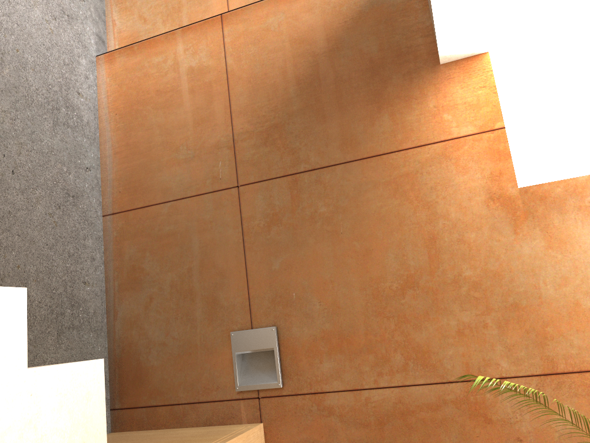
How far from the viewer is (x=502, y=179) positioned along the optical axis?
2.06 meters

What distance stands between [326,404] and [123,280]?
3.90ft

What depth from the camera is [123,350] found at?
8.25 ft

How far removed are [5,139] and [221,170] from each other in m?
0.94

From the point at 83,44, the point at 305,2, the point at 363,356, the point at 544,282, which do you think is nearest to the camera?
the point at 544,282

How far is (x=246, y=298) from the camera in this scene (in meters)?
2.34

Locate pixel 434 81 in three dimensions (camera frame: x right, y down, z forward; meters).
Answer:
(0.61, -0.61, 2.21)

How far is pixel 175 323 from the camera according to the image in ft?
8.02

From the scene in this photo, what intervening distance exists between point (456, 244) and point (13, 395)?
5.31 feet

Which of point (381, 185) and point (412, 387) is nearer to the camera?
point (412, 387)

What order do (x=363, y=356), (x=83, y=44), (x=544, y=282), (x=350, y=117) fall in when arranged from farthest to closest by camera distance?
(x=83, y=44)
(x=350, y=117)
(x=363, y=356)
(x=544, y=282)

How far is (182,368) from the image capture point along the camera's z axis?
7.86ft

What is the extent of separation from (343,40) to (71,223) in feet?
5.13

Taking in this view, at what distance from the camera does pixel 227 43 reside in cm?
260

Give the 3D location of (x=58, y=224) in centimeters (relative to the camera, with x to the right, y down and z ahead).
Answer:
(-111, 1, 239)

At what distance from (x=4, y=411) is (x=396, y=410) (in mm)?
1457

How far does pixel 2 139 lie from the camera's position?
2.17m

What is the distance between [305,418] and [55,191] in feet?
5.06

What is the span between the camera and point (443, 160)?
2.15 meters

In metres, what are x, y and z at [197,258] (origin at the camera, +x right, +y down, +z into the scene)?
(-0.47, 0.18, 2.46)

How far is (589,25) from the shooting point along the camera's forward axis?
205cm

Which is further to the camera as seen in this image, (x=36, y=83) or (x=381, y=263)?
(x=36, y=83)

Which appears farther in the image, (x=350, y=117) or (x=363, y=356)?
(x=350, y=117)
